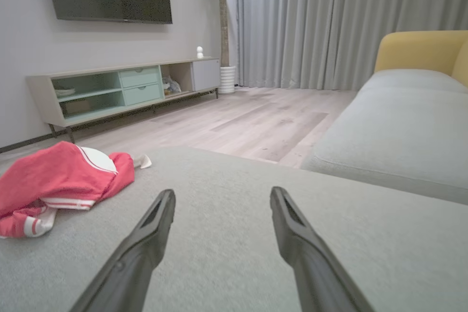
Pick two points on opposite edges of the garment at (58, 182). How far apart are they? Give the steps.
True span ≈ 9.7 cm
Edge pixels: (41, 150), (74, 209)
Span in pixels = √((74 - 41)² + (209 - 150)²) = 68 px
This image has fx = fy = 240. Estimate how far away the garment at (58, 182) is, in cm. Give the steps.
Distance from the camera = focal length × true span / span in pixels = 240 × 9.7 / 68 = 34.2 cm
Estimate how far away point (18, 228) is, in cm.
28.2
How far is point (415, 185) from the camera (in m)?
0.446
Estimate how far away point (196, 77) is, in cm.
268.6
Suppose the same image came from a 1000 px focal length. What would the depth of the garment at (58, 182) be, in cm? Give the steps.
Distance from the camera = focal length × true span / span in pixels = 1000 × 9.7 / 68 = 142.6 cm
